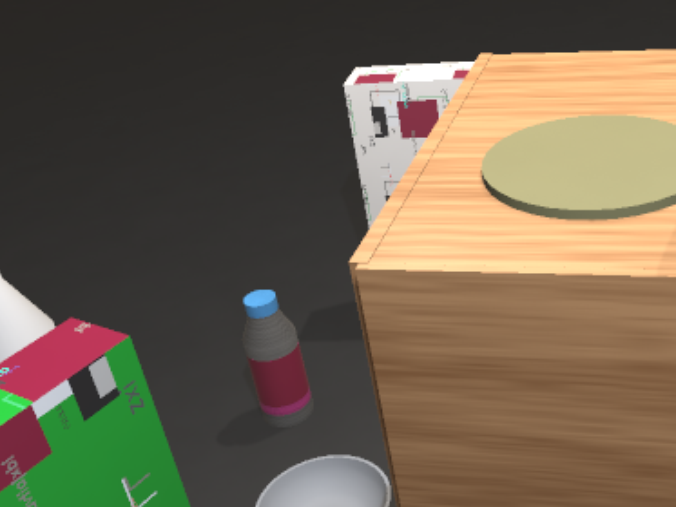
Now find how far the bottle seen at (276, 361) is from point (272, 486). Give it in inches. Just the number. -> 5
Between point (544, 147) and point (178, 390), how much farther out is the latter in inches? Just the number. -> 26
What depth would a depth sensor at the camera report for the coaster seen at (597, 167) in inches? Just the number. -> 13
